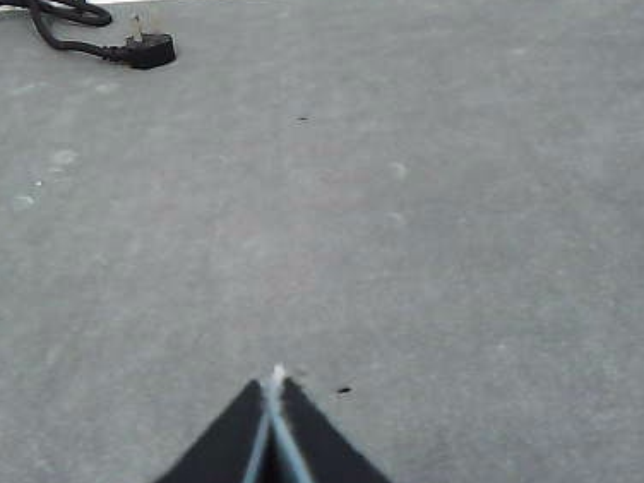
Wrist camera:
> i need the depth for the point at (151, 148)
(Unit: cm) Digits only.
46.1
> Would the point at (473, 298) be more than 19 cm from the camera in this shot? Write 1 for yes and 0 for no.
1
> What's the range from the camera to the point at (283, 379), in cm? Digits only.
13.5
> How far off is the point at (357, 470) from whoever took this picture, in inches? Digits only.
3.8
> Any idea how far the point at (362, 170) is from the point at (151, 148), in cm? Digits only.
13.0
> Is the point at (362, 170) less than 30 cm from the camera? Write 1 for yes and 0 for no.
0
